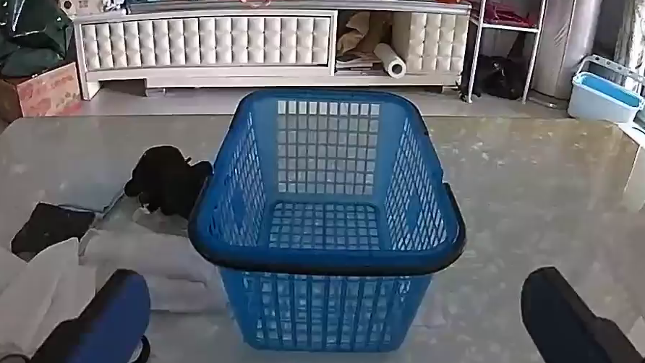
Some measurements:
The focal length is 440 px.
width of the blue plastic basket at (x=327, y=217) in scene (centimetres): 18.0
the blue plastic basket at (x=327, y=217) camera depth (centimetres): 48.6
